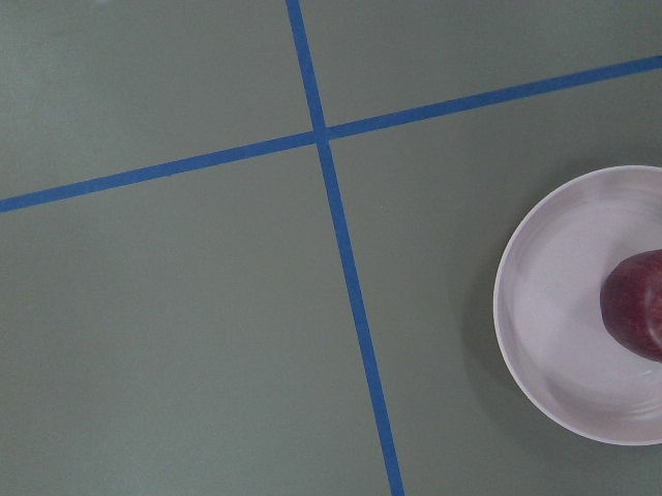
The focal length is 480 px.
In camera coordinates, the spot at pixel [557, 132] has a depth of 36.9 centimeters.
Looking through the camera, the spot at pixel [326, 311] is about 37.4 centimeters away.
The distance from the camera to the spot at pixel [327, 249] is 37.4 centimeters.
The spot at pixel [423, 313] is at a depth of 37.2 centimeters.
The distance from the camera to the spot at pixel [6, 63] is 38.1 centimeters.
